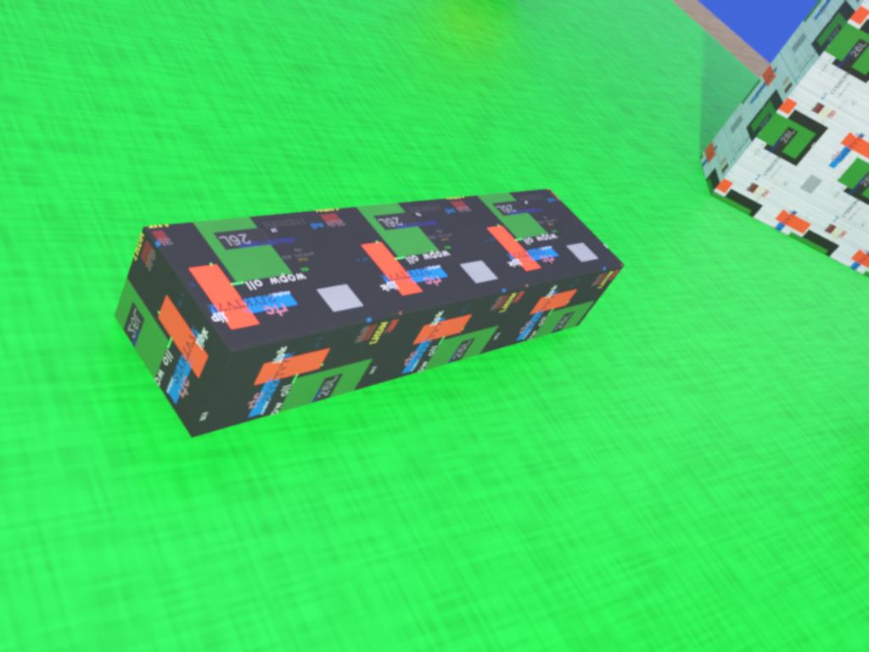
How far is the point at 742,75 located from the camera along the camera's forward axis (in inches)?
32.90

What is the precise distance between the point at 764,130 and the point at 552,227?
0.251 meters

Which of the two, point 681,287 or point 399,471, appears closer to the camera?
point 399,471

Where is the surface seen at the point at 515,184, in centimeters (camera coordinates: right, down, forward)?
(4.1, -7.2, 45.5)

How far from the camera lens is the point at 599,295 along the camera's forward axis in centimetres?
37.0

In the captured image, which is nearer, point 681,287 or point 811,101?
point 681,287

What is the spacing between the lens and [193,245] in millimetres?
250

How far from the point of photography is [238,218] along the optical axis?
26.8cm

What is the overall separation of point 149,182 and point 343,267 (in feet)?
0.313

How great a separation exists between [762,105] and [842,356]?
6.64 inches

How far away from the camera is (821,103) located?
526 millimetres

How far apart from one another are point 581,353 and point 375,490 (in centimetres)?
13.6

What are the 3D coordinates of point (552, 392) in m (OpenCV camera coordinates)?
(0.045, 0.025, 0.342)

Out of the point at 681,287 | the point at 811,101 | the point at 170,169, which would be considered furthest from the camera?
the point at 811,101

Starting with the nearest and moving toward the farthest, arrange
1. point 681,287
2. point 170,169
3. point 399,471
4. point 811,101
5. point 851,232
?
point 399,471, point 170,169, point 681,287, point 811,101, point 851,232

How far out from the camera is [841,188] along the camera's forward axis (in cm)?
55.7

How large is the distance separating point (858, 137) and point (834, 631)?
33.2 centimetres

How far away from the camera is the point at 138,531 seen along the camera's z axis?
22.2 centimetres

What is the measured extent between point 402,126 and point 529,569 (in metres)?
0.249

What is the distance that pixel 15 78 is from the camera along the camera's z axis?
0.331 meters

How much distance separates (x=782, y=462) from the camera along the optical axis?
14.97 inches

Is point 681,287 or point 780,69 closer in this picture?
point 681,287

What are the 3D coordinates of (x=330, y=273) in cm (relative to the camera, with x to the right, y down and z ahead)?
(-3.1, -1.6, 26.9)
